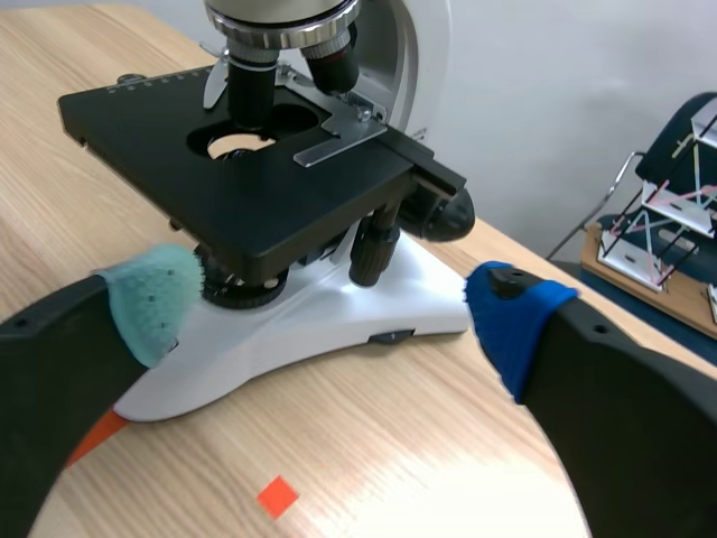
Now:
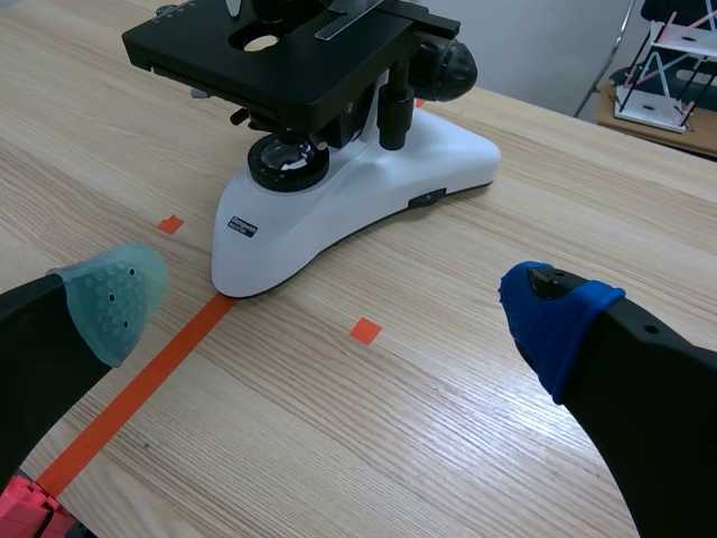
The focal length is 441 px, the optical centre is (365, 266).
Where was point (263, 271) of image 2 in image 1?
[171, 397]
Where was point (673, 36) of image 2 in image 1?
[663, 201]
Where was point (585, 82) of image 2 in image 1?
[574, 217]
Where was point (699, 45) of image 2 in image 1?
[685, 215]
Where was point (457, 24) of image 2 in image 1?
[463, 181]
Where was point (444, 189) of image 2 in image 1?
[412, 331]
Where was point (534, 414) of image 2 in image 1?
out of view
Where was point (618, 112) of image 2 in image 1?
[602, 257]
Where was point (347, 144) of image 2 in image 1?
[314, 261]
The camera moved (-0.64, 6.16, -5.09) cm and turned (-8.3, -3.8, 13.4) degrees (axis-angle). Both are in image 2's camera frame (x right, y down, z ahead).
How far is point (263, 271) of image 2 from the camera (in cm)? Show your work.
Same point in image 1: (171, 397)
Lens distortion: small
Corrected for the turn = (171, 397) rotated by (8.3, 3.8, -13.4) degrees = (237, 363)
Shift in y = 363 - 271 = 92 px
Pixels from centre = 363 - 266 = 97 px
Depth = (focal length * move down - pixels from centre * move ahead) / shift = (441 * 6.16 - 97 * (-5.09)) / 92 = (2716.56 - (-493.73)) / 92 = 3210.29 / 92 = 34.9 cm
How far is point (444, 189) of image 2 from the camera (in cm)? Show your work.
Same point in image 1: (412, 331)
Lens distortion: small
Corrected for the turn = (412, 331) rotated by (8.3, 3.8, -13.4) degrees = (447, 251)
Shift in y = 251 - 189 = 62 px
Pixels from centre = 251 - 266 = -15 px
Depth = (focal length * move down - pixels from centre * move ahead) / shift = (441 * 6.16 - (-15) * (-5.09)) / 62 = (2716.56 - 76.35) / 62 = 2640.21 / 62 = 42.6 cm
